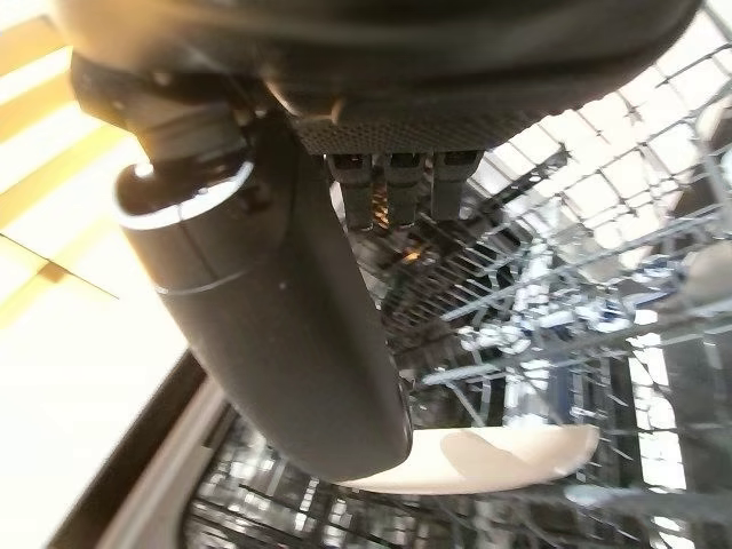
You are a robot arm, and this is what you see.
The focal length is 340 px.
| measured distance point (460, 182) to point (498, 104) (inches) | 3 |
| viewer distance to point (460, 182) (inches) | 5 |
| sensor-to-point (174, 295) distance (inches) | 2 |
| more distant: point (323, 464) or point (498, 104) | point (323, 464) |
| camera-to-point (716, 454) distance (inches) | 9 |
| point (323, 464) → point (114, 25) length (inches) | 3 |
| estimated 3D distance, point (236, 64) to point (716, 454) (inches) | 13 |
